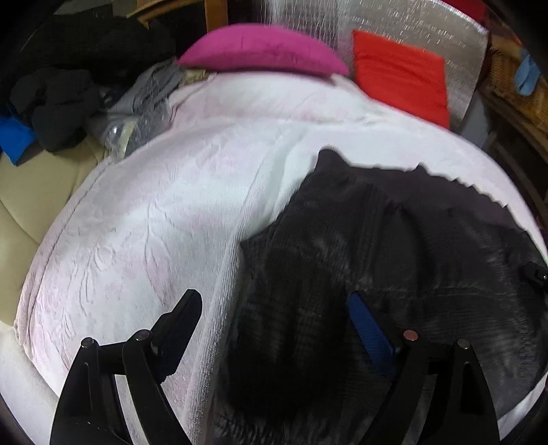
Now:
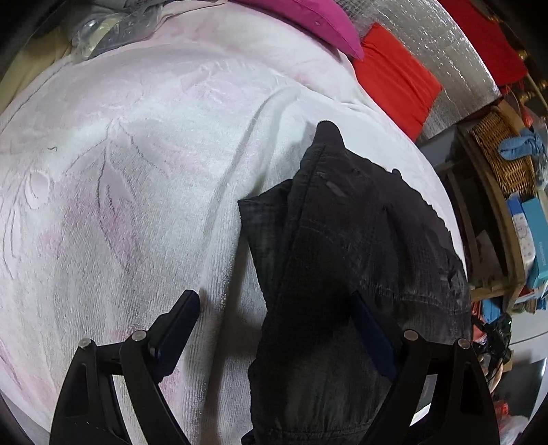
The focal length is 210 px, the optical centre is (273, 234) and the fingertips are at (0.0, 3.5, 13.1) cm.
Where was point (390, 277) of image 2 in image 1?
[404, 277]
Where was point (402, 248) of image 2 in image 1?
[417, 243]
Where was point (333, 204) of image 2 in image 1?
[308, 220]
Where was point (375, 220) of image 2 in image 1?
[374, 223]
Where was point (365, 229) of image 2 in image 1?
[359, 235]
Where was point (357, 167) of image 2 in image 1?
[357, 177]
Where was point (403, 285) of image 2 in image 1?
[423, 282]
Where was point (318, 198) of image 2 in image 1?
[291, 219]
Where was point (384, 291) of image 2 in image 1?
[395, 293]
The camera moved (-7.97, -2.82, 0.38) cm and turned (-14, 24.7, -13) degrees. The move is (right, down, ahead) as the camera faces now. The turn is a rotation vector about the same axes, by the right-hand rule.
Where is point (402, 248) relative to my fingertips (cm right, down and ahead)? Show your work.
Same point in image 1: (417, 243)
Lens distortion: significant, but it mostly cancels in the depth
Corrected for the turn = (417, 243) rotated by (14, -24.7, 13) degrees = (310, 212)
Shift in x = 310 - 402 = -92 px
Pixels from centre = 310 - 273 = 37 px
Depth = (focal length * move right - pixels from centre * move ahead) / shift = (210 * (-7.97) - 37 * 0.38) / (-92) = (-1673.7 - 14.06) / (-92) = -1687.76 / (-92) = 18.3 cm
Right of the camera ~ 13.1 cm
Down from the camera ~ 1.5 cm
From the fingertips = (right, down, depth) - fingertips = (13.1, 1.5, 18.3) - (0.0, 3.5, 13.1) = (13.1, -2.0, 5.2) cm
Between the fingers? no
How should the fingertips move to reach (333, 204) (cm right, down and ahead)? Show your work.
Same point in image 1: (308, 220)
Lens distortion: small
Corrected for the turn = (308, 220) rotated by (14, -24.7, 13) degrees = (224, 164)
Shift in x = 224 - 333 = -109 px
Pixels from centre = 224 - 273 = -49 px
Depth = (focal length * move right - pixels from centre * move ahead) / shift = (210 * (-7.97) - (-49) * 0.38) / (-109) = (-1673.7 - (-18.62)) / (-109) = -1655.08 / (-109) = 15.2 cm
Right of the camera ~ 4.5 cm
Down from the camera ~ -2.2 cm
From the fingertips = (right, down, depth) - fingertips = (4.5, -2.2, 15.2) - (0.0, 3.5, 13.1) = (4.5, -5.7, 2.1) cm
Between the fingers? no
